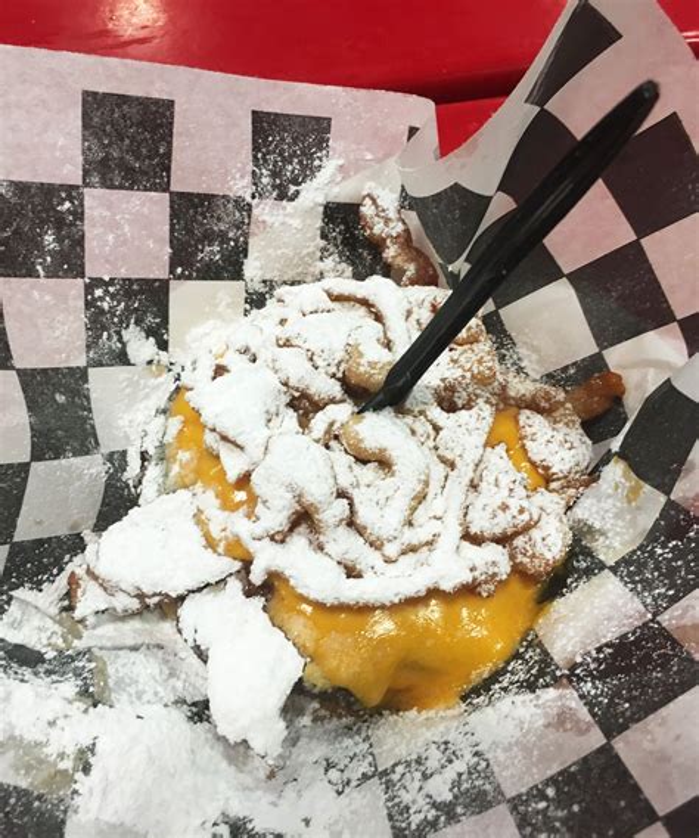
In camera coordinates, the melted cheese topping located at column 390, row 633 has a depth of 334 mm.
The picture puts point column 270, row 576 at a depth of 340 mm.
Of the two, point column 145, row 300 and point column 303, row 562, the one nearest the camera is point column 303, row 562.
